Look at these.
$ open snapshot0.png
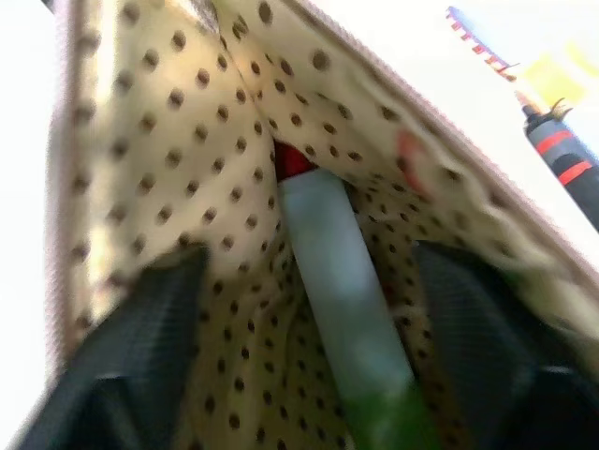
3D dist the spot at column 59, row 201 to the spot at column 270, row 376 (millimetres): 84
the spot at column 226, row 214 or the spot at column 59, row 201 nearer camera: spot at column 59, row 201
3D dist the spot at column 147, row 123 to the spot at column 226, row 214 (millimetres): 34
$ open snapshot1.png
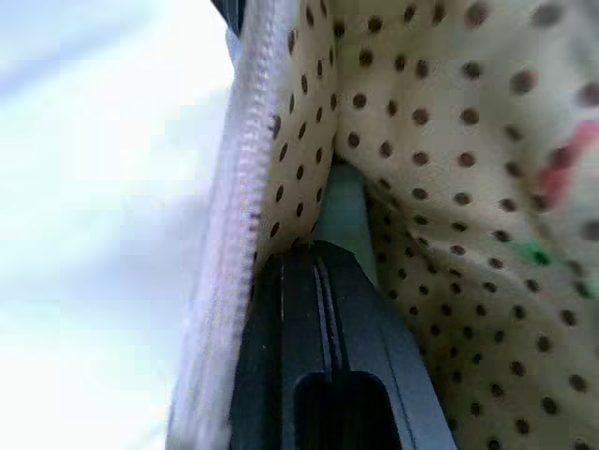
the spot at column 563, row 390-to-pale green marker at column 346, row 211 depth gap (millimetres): 29
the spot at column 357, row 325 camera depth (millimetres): 63
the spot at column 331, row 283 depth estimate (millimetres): 68
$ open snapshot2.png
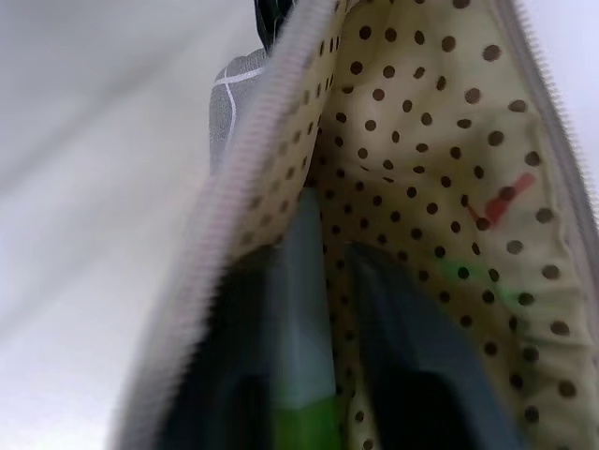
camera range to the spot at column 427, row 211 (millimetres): 106
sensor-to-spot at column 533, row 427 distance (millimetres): 80
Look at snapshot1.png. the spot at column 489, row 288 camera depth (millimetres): 86
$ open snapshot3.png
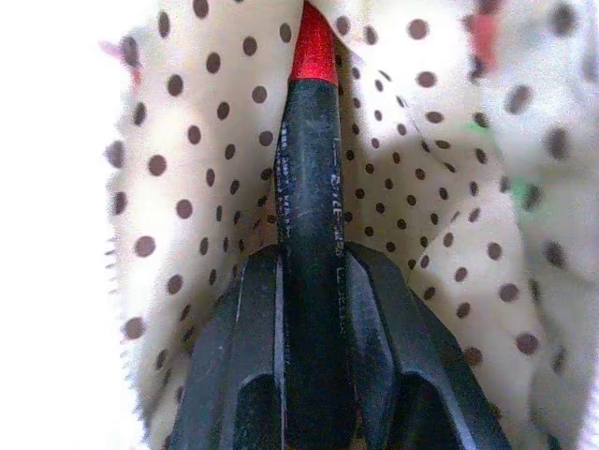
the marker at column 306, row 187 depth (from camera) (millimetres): 87
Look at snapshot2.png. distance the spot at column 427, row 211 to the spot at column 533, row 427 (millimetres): 57
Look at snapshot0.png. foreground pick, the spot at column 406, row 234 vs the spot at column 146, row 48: spot at column 146, row 48
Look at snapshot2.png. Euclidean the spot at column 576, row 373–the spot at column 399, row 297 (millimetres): 43
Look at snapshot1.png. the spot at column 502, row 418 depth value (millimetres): 80
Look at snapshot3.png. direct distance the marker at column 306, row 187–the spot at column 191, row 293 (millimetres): 35
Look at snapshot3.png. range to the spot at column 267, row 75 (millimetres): 83
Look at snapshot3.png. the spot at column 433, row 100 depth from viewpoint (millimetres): 87
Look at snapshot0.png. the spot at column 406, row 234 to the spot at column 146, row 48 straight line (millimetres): 90
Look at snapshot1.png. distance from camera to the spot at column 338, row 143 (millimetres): 96
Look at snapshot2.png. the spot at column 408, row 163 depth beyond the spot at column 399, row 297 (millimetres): 38
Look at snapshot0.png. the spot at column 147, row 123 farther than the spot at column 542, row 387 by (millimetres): 24
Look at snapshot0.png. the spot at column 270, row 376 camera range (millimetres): 122
